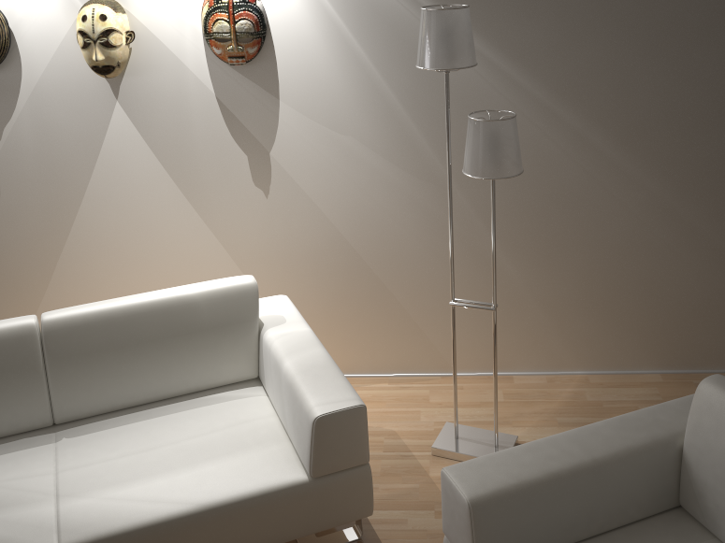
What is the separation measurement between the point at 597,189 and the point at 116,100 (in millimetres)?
2027

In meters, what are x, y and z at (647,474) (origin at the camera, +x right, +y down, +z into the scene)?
(0.74, 0.52, 2.22)

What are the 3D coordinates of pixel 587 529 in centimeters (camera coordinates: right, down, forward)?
(57, 65, 218)

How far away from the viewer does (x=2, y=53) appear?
3.29 m

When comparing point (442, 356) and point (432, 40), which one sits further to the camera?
point (442, 356)

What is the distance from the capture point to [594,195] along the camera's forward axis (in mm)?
3362

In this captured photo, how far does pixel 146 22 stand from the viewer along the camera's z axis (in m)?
3.22

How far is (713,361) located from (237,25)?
97.3 inches

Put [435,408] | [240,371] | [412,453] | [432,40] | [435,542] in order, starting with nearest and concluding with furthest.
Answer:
[432,40] → [435,542] → [240,371] → [412,453] → [435,408]

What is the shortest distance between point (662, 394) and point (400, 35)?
1.84m

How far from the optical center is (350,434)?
2.49 metres

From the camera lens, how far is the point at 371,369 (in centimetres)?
376

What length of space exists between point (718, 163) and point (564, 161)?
2.03ft

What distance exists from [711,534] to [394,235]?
5.66 feet

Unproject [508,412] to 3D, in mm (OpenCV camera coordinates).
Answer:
(596, 568, 3440)

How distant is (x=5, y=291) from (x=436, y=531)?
2.20 meters

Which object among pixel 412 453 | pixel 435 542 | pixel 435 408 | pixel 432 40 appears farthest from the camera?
pixel 435 408

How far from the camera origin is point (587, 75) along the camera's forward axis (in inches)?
125

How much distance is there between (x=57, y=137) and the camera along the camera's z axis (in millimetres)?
3446

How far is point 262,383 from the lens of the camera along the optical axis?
3011mm

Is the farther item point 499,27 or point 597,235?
point 597,235

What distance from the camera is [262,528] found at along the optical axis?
2488 millimetres

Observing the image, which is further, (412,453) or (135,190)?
(135,190)
